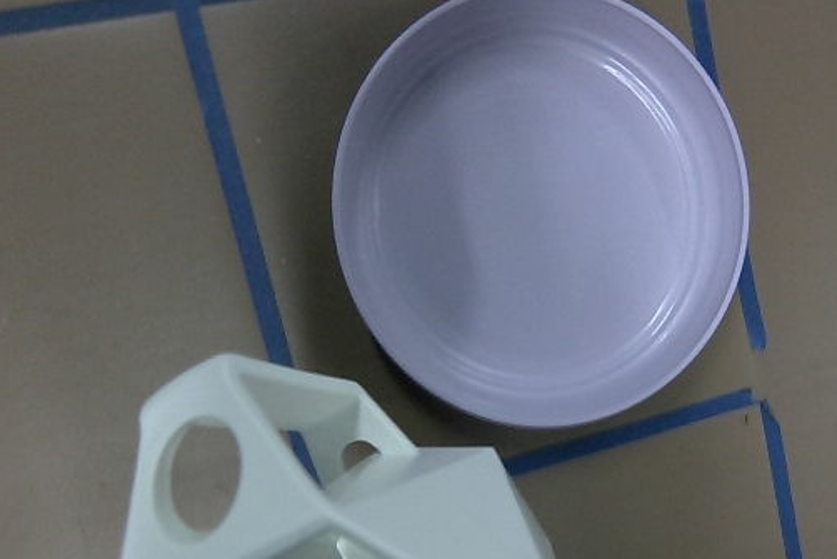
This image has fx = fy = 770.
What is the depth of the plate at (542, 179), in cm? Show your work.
Actual size ≈ 19.7 cm
Edges: (334, 204), (747, 204)
Size in pixels = 747 − 334 = 413 px
Depth = focal length × actual size / size in pixels = 770 × 19.7 / 413 = 36.7 cm
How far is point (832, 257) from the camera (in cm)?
42.1
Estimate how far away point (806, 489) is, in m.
0.429
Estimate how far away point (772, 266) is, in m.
0.412
